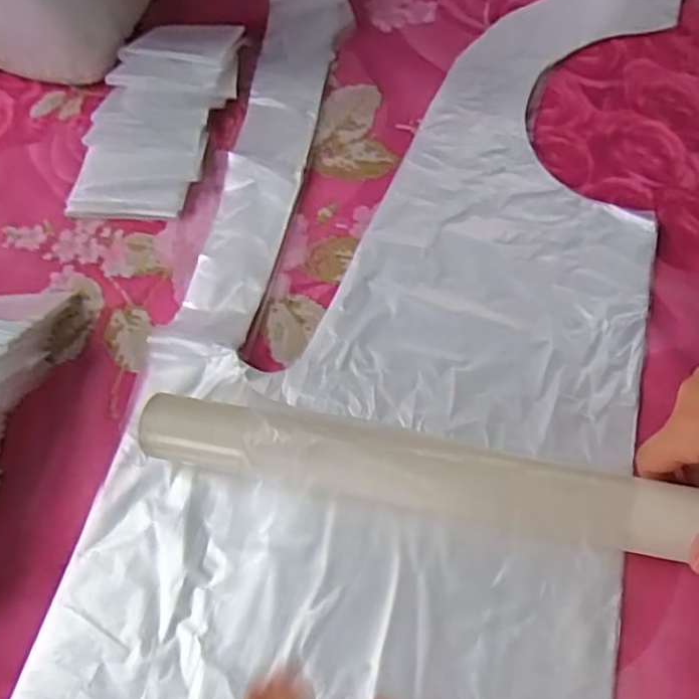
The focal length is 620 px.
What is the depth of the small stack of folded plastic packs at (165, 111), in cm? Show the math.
Opposite edges: (193, 25), (123, 219)
Actual span ≈ 16.0 cm
Span in the image = sqrt((193 - 123)^2 + (219 - 25)^2) = 206 px
Depth = focal length * actual span / span in the image = 620 * 16.0 / 206 = 48.2 cm
